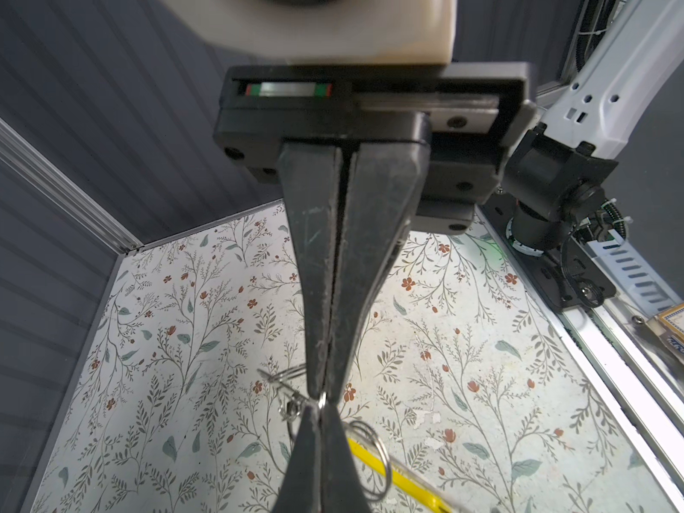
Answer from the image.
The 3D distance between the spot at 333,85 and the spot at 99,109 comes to 58.4cm.
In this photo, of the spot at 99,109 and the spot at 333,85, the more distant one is the spot at 99,109.
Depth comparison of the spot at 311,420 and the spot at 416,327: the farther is the spot at 416,327.
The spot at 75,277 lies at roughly 53.7cm from the camera.
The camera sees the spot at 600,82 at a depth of 27.3cm.
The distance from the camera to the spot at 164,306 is 50.5cm.
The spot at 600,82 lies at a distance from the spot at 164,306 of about 64.3cm.
